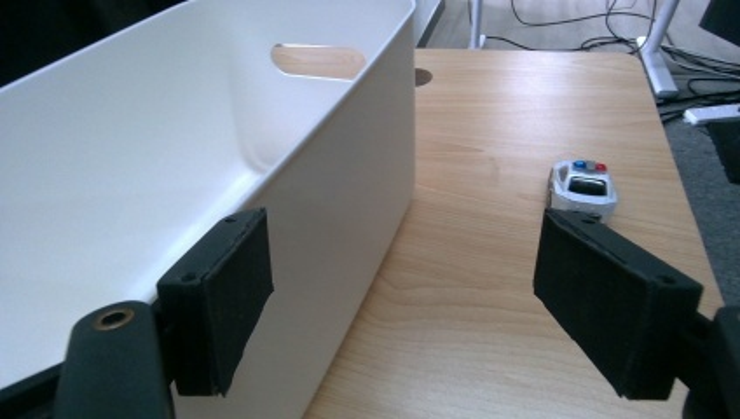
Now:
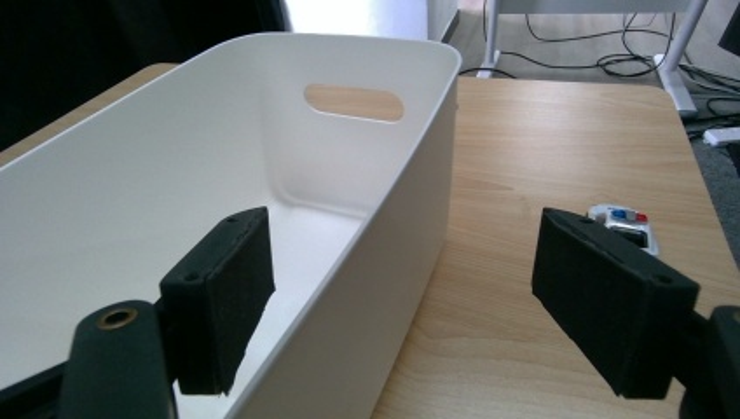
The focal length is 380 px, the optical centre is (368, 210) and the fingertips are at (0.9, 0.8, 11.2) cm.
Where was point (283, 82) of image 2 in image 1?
[250, 43]
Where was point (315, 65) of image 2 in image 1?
[278, 23]
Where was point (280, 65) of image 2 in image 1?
[245, 24]
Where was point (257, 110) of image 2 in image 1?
[225, 73]
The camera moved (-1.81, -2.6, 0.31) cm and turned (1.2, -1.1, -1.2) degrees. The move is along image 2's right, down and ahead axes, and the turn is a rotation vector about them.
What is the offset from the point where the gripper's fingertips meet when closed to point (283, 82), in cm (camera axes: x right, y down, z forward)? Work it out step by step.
In image 1: (250, 43)
Lens distortion: small
With the camera's turn undone = (250, 43) rotated by (-1.2, 1.1, 1.2) degrees = (262, 51)
Parallax in y = 51 - 82 = -31 px
Pixels from centre = 51 - 210 = -159 px
Depth = (focal length · move down - pixels from centre · move ahead) / parallax = (380 · (-2.6) - (-159) · 0.31) / (-31) = (-988 - (-49.29)) / (-31) = -938.71 / (-31) = 30.3 cm
Right of the camera = (x - centre x) · depth / focal length = (283 - 368) · 30.3 / 380 = -6.8 cm
Down from the camera = (y - centre y) · depth / focal length = (82 - 210) · 30.3 / 380 = -10.2 cm
Offset = (right, down, depth) - fingertips = (-6.8, -10.2, 30.3) - (0.9, 0.8, 11.2) = (-7.7, -11.0, 19.1) cm
Between the fingers? no
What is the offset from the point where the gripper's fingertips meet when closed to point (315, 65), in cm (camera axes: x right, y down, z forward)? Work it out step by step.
In image 1: (278, 23)
Lens distortion: small
With the camera's turn undone = (278, 23) rotated by (-1.2, 1.1, 1.2) degrees = (290, 32)
Parallax in y = 32 - 65 = -33 px
Pixels from centre = 32 - 210 = -178 px
Depth = (focal length · move down - pixels from centre · move ahead) / parallax = (380 · (-2.6) - (-178) · 0.31) / (-33) = (-988 - (-55.18)) / (-33) = -932.82 / (-33) = 28.3 cm
Right of the camera = (x - centre x) · depth / focal length = (315 - 368) · 28.3 / 380 = -3.9 cm
Down from the camera = (y - centre y) · depth / focal length = (65 - 210) · 28.3 / 380 = -10.8 cm
Offset = (right, down, depth) - fingertips = (-3.9, -10.8, 28.3) - (0.9, 0.8, 11.2) = (-4.8, -11.6, 17.1) cm
Between the fingers? no
